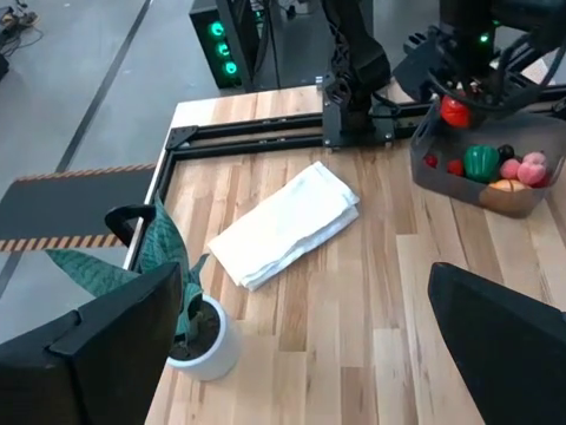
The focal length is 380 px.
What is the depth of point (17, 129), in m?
2.773
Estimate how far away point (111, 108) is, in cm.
267.2
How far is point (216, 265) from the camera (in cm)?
62.0
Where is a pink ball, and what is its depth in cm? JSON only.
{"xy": [508, 170], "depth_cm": 55.5}
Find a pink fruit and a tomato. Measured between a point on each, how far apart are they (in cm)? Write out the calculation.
Pink fruit: at (532, 171), depth ≈ 53.3 cm
Tomato: at (454, 111), depth ≈ 49.0 cm
Offset in the image plane ≈ 14.9 cm
Depth offset = 53.3 - 49.0 = 4.3 cm
Straight-line distance = √(offset in the image plane² + depth offset²) = √(14.9² + 4.3²) = 15.5 cm
